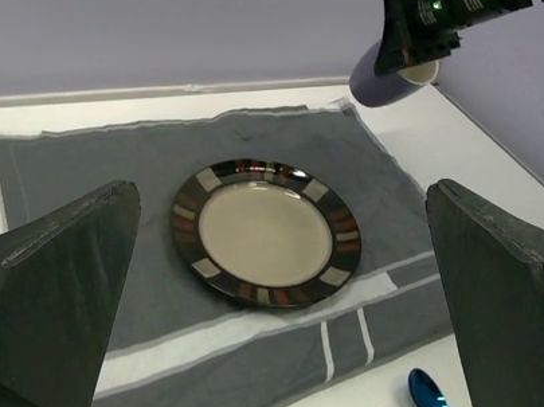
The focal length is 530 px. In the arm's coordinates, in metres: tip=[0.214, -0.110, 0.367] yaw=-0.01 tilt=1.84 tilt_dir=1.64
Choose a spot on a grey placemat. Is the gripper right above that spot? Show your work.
Grey placemat: at (182, 394)
Where the gripper would land: below the picture
Error right in the picture ≈ -0.006 m
Error up in the picture ≈ 0.123 m
Picture right, in the arm's axes = (cos(yaw), sin(yaw)) = (cos(-0.01), sin(-0.01)) = (1.000, -0.010)
Picture up, in the arm's axes = (-sin(yaw), cos(yaw)) = (0.010, 1.000)
Move = error right × picture right + error up × picture up = -0.006 × (1.000, -0.010) + 0.123 × (0.010, 1.000) = (-0.005, 0.123) m
New position = tip + move = (0.214, -0.110) + (-0.005, 0.123) = (0.209, 0.013) m
Length of the move = √((-0.005)² + 0.123²) = 0.123 m
Lined up (within 0.02 m)? 0.123 ≥ 0.02, so no
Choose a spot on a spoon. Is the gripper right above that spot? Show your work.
Spoon: at (429, 398)
Where the gripper would land: below the picture
Error right in the picture ≈ 0.223 m
Error up in the picture ≈ 0.146 m
Picture right, in the arm's axes = (cos(yaw), sin(yaw)) = (cos(-0.01), sin(-0.01)) = (1.000, -0.010)
Picture up, in the arm's axes = (-sin(yaw), cos(yaw)) = (0.010, 1.000)
Move = error right × picture right + error up × picture up = 0.223 × (1.000, -0.010) + 0.146 × (0.010, 1.000) = (0.224, 0.144) m
New position = tip + move = (0.214, -0.110) + (0.224, 0.144) = (0.438, 0.034) m
Length of the move = √(0.224² + 0.144²) = 0.266 m
Lined up (within 0.02 m)? 0.266 ≥ 0.02, so no
